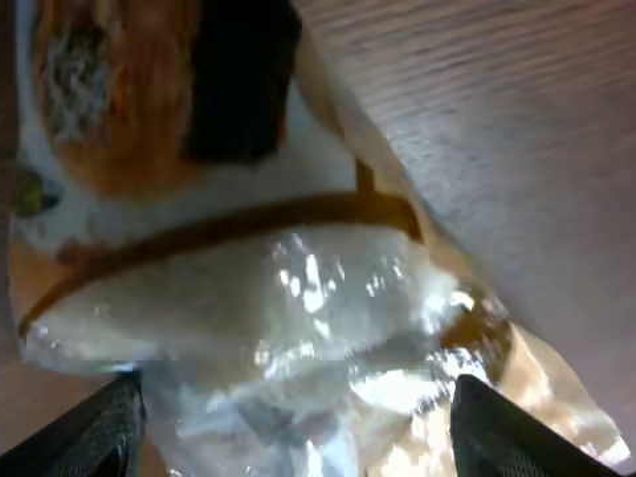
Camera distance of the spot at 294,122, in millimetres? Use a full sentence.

The camera sees the spot at 294,122 at a depth of 61 millimetres.

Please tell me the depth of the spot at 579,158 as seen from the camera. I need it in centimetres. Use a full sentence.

The spot at 579,158 has a depth from the camera of 11 centimetres.

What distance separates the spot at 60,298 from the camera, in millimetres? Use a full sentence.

Measured from the camera, the spot at 60,298 is 60 millimetres away.

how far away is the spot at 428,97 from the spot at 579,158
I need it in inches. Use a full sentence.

In the real scene, the spot at 579,158 and the spot at 428,97 are separated by 2 inches, point to point.

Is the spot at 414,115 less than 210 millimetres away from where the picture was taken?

yes

